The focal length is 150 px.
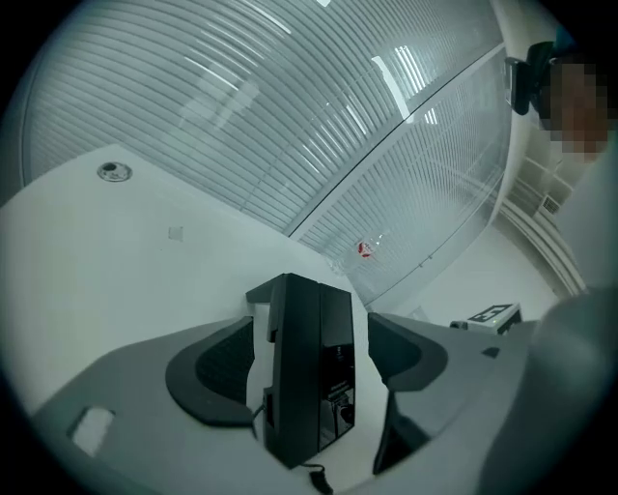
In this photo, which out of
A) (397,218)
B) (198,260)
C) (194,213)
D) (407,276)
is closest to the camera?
(198,260)

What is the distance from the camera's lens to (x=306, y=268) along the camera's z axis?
402 mm

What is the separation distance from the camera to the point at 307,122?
0.277 m

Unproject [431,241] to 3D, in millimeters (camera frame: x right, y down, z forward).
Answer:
(870, -43, 877)

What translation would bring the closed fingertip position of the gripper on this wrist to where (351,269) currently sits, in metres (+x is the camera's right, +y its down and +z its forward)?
(0.139, 0.025, 0.394)

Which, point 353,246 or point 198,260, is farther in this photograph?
point 353,246

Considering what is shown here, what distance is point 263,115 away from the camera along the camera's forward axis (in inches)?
9.48

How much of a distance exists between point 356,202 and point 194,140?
491mm

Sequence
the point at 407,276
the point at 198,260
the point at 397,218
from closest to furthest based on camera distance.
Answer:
1. the point at 198,260
2. the point at 397,218
3. the point at 407,276

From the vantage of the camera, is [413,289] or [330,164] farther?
[413,289]

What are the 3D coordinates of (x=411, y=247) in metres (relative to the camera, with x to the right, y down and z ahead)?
(0.657, 0.005, 0.836)

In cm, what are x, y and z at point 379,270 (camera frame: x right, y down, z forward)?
(43.9, 14.8, 87.8)

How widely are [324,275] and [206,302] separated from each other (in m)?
0.352

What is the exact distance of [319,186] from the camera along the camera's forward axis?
0.404 metres

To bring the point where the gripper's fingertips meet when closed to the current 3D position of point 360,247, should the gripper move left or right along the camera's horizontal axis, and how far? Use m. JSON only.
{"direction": "right", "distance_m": 0.157}

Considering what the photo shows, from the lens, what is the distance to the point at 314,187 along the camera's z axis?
402 mm

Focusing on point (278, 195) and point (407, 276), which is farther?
point (407, 276)

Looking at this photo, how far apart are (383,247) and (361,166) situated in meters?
0.497

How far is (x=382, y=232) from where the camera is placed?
1.501 ft

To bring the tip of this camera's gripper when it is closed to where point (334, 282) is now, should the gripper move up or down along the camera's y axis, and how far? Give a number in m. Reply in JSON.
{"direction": "down", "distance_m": 0.065}

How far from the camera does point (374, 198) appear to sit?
1.612 feet

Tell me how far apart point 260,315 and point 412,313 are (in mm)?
2310

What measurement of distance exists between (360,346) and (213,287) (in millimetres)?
370

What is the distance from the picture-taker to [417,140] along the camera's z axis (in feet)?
1.202

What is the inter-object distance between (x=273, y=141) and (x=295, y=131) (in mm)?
57

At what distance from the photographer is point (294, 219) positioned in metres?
0.455

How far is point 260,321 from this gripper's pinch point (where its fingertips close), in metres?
0.136
